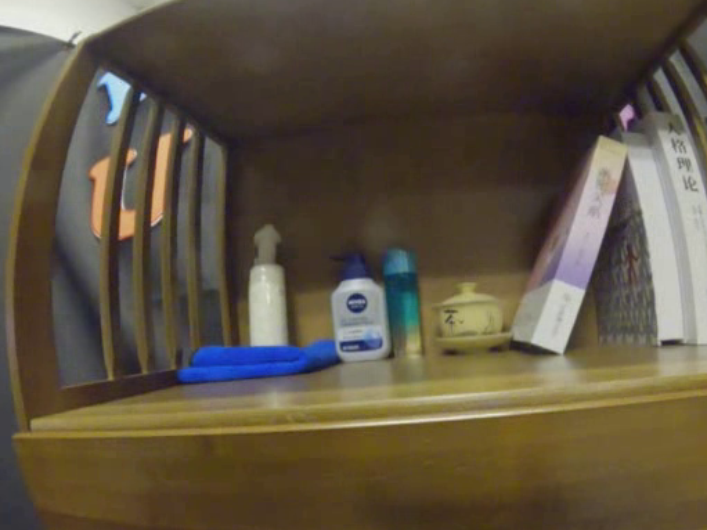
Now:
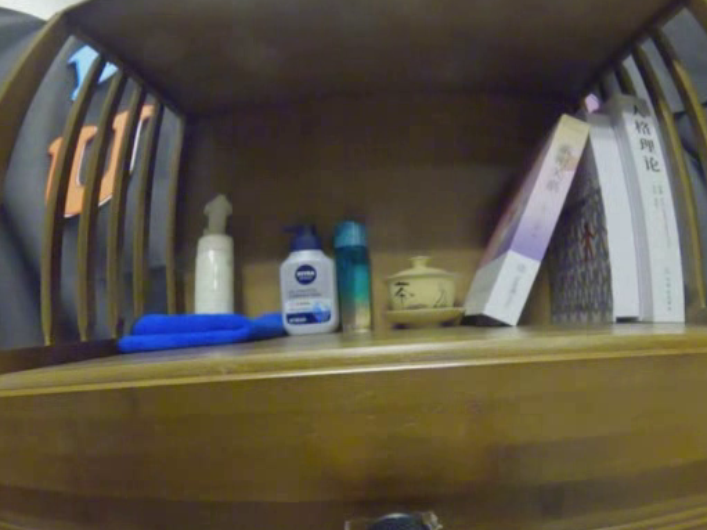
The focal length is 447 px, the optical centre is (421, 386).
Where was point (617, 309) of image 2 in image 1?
[662, 332]
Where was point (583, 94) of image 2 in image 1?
[616, 109]
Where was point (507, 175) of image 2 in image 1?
[547, 196]
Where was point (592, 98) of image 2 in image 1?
[626, 112]
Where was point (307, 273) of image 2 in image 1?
[358, 301]
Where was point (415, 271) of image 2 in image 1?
[463, 298]
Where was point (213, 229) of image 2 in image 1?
[264, 258]
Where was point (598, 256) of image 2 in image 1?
[642, 279]
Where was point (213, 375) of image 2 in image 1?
[279, 420]
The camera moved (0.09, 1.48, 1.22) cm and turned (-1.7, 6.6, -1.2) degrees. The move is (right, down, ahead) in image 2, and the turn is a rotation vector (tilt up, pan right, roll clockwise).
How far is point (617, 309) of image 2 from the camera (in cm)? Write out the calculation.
Same point in image 1: (662, 332)
Lens distortion: too large to triangulate
Depth by eye ~ 36.0 cm
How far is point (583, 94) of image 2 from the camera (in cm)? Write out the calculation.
Same point in image 1: (616, 109)
Lens distortion: too large to triangulate
Depth by eye ~ 43.4 cm
